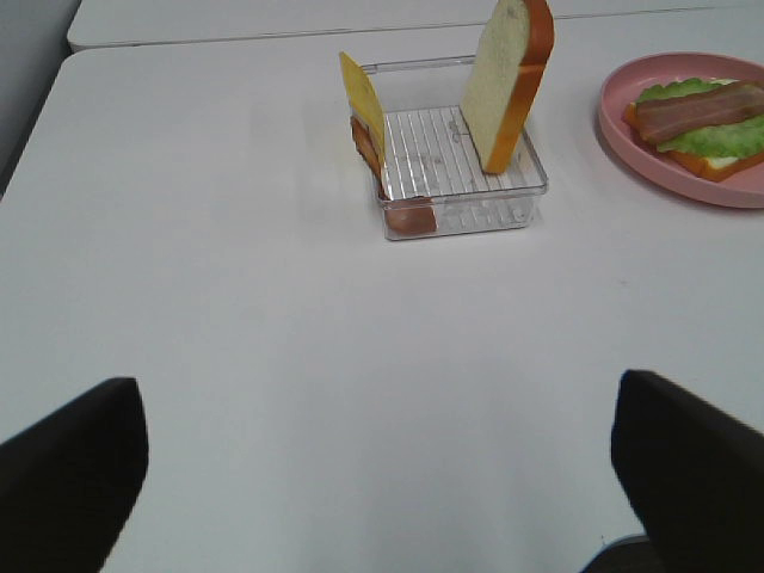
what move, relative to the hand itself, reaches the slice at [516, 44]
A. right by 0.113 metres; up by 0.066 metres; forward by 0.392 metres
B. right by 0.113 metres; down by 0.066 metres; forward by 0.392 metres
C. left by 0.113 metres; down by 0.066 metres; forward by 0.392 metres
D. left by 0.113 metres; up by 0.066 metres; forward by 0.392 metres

A. right by 0.113 metres; up by 0.066 metres; forward by 0.392 metres

